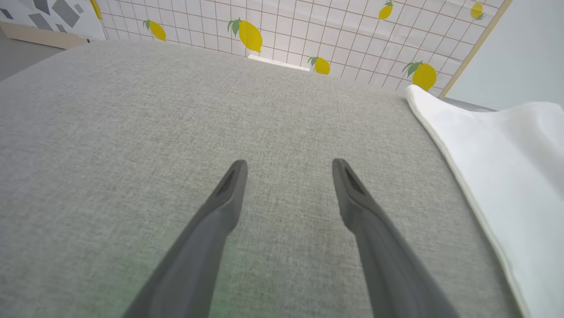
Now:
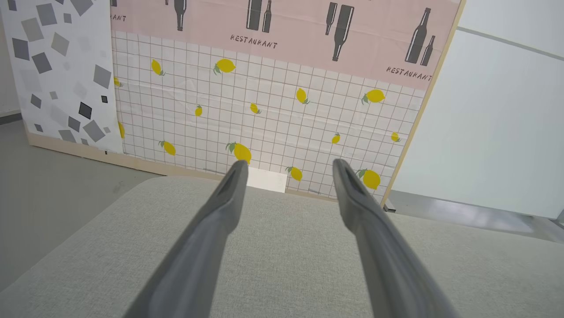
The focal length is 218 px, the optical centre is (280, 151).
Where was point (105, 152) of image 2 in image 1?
[87, 40]
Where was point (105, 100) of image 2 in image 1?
out of view
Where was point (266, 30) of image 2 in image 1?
out of view
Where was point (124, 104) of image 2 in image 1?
out of view
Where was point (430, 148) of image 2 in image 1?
[513, 40]
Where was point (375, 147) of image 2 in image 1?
[443, 28]
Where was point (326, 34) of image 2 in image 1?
out of view
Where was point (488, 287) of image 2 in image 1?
out of view
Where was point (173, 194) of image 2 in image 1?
[107, 57]
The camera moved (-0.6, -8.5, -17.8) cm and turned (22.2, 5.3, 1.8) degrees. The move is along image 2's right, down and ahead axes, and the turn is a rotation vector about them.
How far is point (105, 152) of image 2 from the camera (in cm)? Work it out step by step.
Match in image 1: (87, 40)
Lens distortion: too large to triangulate
Depth ≈ 100.2 cm
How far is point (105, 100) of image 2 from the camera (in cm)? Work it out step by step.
Match in image 1: out of view, so can't triangulate
Depth ≈ 89.8 cm
